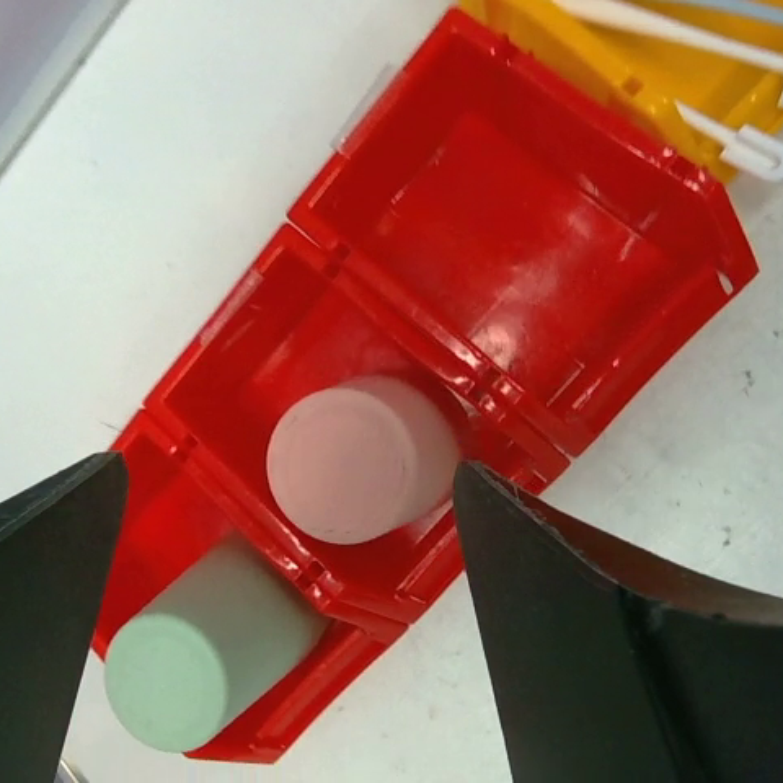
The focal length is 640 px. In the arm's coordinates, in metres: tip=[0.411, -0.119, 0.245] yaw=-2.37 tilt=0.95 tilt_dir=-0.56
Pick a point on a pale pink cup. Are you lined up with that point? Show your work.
Pale pink cup: at (364, 455)
Where the gripper would land if lowered straight down: (379, 450)
Gap right in the picture ≈ -0.006 m
Gap up in the picture ≈ -0.001 m
Picture right, in the arm's axes = (cos(yaw), sin(yaw)) = (cos(-2.37), sin(-2.37)) = (-0.717, -0.697)
Picture up, in the arm's axes = (-sin(yaw), cos(yaw)) = (0.697, -0.717)
Move = gap right × picture right + gap up × picture up = -0.006 × (-0.717, -0.697) + (-0.001) × (0.697, -0.717) = (0.004, 0.005) m
New position = tip + move = (0.411, -0.119) + (0.004, 0.005) = (0.415, -0.114) m
Length of the move = √(0.004² + 0.005²) = 0.006 m
Lined up (within 0.02 m)? 0.006 < 0.02, so yes
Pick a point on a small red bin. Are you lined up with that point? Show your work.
Small red bin: at (504, 252)
Where the gripper would land if lowered straight down: (379, 450)
Gap right in the picture ≈ 0.042 m
Gap up in the picture ≈ 0.104 m
Picture right, in the arm's axes = (cos(yaw), sin(yaw)) = (cos(-2.37), sin(-2.37)) = (-0.717, -0.697)
Picture up, in the arm's axes = (-sin(yaw), cos(yaw)) = (0.697, -0.717)
Move = gap right × picture right + gap up × picture up = 0.042 × (-0.717, -0.697) + 0.104 × (0.697, -0.717) = (0.042, -0.104) m
New position = tip + move = (0.411, -0.119) + (0.042, -0.104) = (0.453, -0.223) m
Length of the move = √(0.042² + (-0.104)²) = 0.112 m
Lined up (within 0.02 m)? 0.112 ≥ 0.02, so no
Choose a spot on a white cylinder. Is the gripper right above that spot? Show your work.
White cylinder: at (230, 628)
Where the gripper would land if lowered straight down: (379, 450)
Gap right in the picture ≈ -0.071 m
Gap up in the picture ≈ -0.082 m
Picture right, in the arm's axes = (cos(yaw), sin(yaw)) = (cos(-2.37), sin(-2.37)) = (-0.717, -0.697)
Picture up, in the arm's axes = (-sin(yaw), cos(yaw)) = (0.697, -0.717)
Move = gap right × picture right + gap up × picture up = -0.071 × (-0.717, -0.697) + (-0.082) × (0.697, -0.717) = (-0.006, 0.108) m
New position = tip + move = (0.411, -0.119) + (-0.006, 0.108) = (0.405, -0.011) m
Length of the move = √((-0.006)² + 0.108²) = 0.108 m
Lined up (within 0.02 m)? 0.108 ≥ 0.02, so no
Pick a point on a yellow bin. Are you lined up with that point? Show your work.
Yellow bin: at (635, 74)
Where the gripper would land if lowered straight down: (379, 450)
Gap right in the picture ≈ 0.097 m
Gap up in the picture ≈ 0.156 m
Picture right, in the arm's axes = (cos(yaw), sin(yaw)) = (cos(-2.37), sin(-2.37)) = (-0.717, -0.697)
Picture up, in the arm's axes = (-sin(yaw), cos(yaw)) = (0.697, -0.717)
Move = gap right × picture right + gap up × picture up = 0.097 × (-0.717, -0.697) + 0.156 × (0.697, -0.717) = (0.039, -0.179) m
New position = tip + move = (0.411, -0.119) + (0.039, -0.179) = (0.450, -0.298) m
Length of the move = √(0.039² + (-0.179)²) = 0.183 m
Lined up (within 0.02 m)? 0.183 ≥ 0.02, so no
